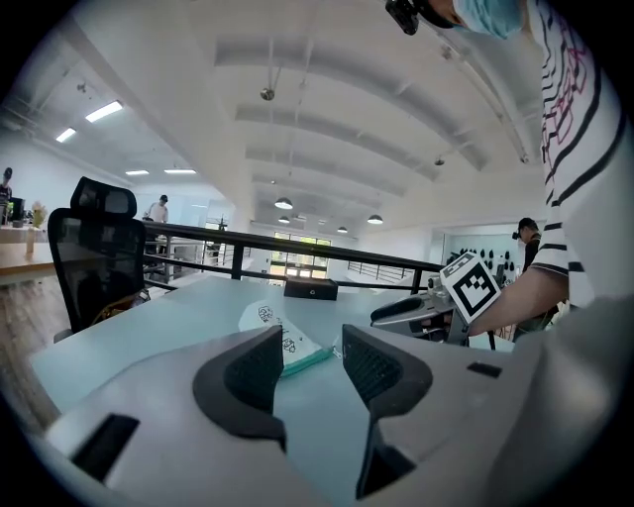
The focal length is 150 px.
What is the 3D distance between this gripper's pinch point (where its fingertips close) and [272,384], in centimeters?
6.1

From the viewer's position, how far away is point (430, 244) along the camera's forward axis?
4505mm

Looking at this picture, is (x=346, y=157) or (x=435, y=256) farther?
(x=435, y=256)

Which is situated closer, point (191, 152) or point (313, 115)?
point (191, 152)

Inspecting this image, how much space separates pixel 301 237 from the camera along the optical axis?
6.896 m

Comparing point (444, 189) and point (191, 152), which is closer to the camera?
point (191, 152)

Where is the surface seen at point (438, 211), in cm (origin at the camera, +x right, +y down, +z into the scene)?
(407.5, -143.3, 409.0)

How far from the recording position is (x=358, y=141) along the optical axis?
3.209 m

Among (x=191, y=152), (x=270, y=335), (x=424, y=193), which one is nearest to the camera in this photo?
(x=270, y=335)

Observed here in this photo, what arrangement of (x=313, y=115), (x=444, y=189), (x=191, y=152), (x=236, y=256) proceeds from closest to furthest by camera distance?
(x=236, y=256)
(x=191, y=152)
(x=313, y=115)
(x=444, y=189)

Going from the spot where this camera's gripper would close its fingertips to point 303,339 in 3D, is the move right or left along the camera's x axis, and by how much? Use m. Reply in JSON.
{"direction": "left", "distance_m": 0.034}

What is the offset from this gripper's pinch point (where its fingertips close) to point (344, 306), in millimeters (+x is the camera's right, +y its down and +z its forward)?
(116, 176, 520)

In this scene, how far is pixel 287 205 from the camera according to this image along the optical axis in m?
4.256

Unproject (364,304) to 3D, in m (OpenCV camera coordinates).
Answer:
(0.233, 0.244, 0.689)

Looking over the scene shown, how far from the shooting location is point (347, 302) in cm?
69.0

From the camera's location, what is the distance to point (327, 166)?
439.0 cm

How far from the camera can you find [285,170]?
460.2 cm

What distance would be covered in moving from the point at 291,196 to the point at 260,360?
623.4cm

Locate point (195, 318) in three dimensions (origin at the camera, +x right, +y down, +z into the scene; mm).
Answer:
(-316, 169, 315)

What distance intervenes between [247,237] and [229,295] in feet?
1.317

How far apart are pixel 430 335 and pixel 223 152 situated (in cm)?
437.2

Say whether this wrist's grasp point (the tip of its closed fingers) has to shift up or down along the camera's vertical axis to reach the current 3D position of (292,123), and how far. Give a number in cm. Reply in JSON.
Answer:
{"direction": "up", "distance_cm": 309.0}

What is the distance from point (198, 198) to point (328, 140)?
4.644 metres

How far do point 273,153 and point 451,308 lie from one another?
5.107 metres

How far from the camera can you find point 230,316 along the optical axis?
38.0cm

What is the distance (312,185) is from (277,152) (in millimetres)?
1714

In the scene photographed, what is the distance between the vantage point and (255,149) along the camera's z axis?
3.853m
